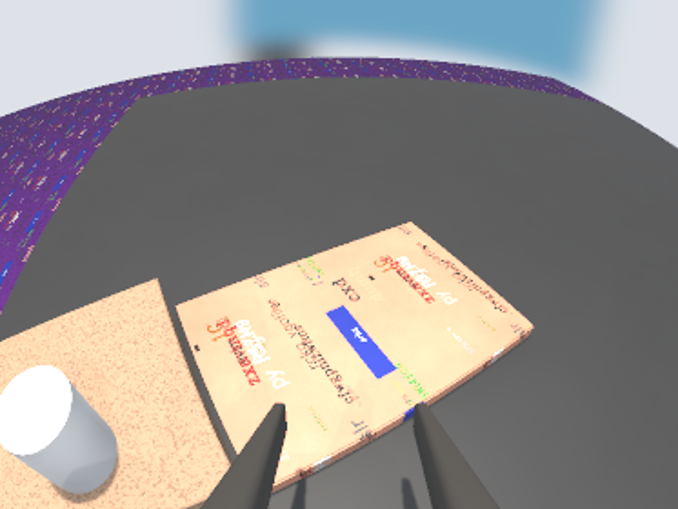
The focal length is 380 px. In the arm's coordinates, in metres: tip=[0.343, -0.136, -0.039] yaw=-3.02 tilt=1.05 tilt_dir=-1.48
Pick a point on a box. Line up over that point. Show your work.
Box: pixel (142, 419)
Spot straight below the gripper: (343, 472)
Error right in the image ≈ -0.084 m
Error up in the image ≈ 0.002 m
Image right, in the arm's axes = (cos(yaw), sin(yaw)) = (cos(-3.02), sin(-3.02)) = (-0.993, -0.121)
Image up, in the arm's axes = (-sin(yaw), cos(yaw)) = (0.121, -0.993)
Move = error right × image right + error up × image up = -0.084 × (-0.993, -0.121) + 0.002 × (0.121, -0.993) = (0.084, 0.008) m
Target = tip + move = (0.343, -0.136) + (0.084, 0.008) = (0.427, -0.128) m
Length of the move = √(0.084² + 0.008²) = 0.084 m
Lined up already (within 0.02 m)? 0.084 ≥ 0.02, so no
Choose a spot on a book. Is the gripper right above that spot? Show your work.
Book: pixel (346, 342)
Spot straight below the gripper: (343, 472)
Error right in the image ≈ 0.000 m
Error up in the image ≈ 0.069 m
Image right, in the arm's axes = (cos(yaw), sin(yaw)) = (cos(-3.02), sin(-3.02)) = (-0.993, -0.121)
Image up, in the arm's axes = (-sin(yaw), cos(yaw)) = (0.121, -0.993)
Move = error right × image right + error up × image up = 0.000 × (-0.993, -0.121) + 0.069 × (0.121, -0.993) = (0.008, -0.069) m
Target = tip + move = (0.343, -0.136) + (0.008, -0.069) = (0.351, -0.205) m
Length of the move = √(0.008² + (-0.069)²) = 0.069 m
Lined up (within 0.02 m)? 0.069 ≥ 0.02, so no
